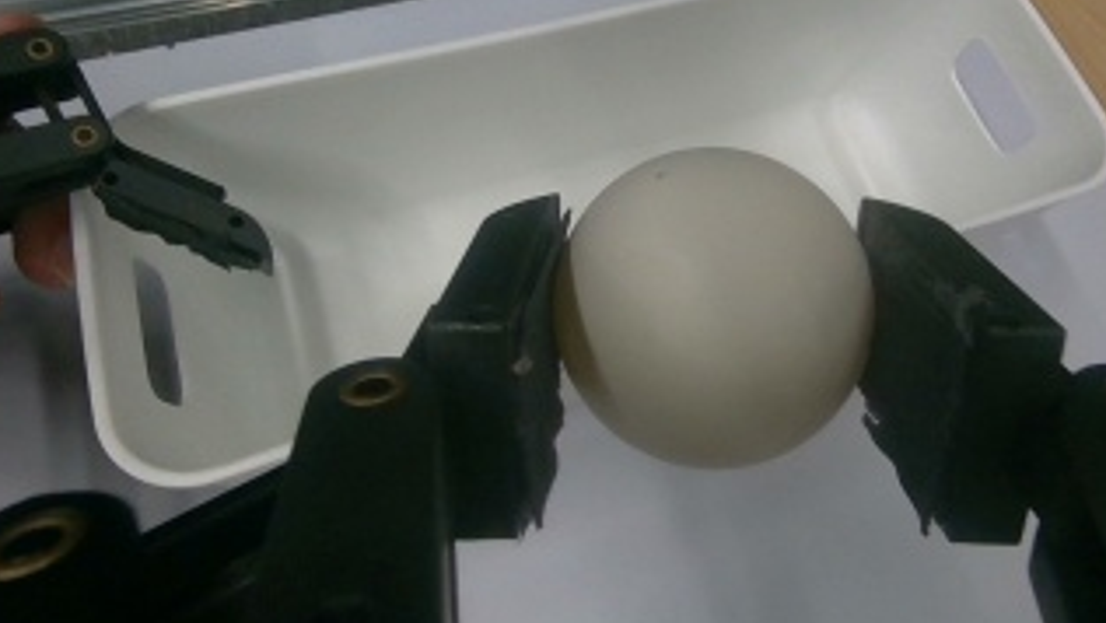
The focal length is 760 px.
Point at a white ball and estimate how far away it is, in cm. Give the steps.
Position in the image: (712, 278)
Opposite edges: (558, 306), (873, 306)
Size in the image = 873 − 558 = 315 px
Actual size ≈ 3.7 cm
Depth = focal length × actual size ÷ size in the image = 760 × 3.7 ÷ 315 = 8.9 cm
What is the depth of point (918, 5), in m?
0.274
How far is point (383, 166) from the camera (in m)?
0.252
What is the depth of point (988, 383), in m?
0.073
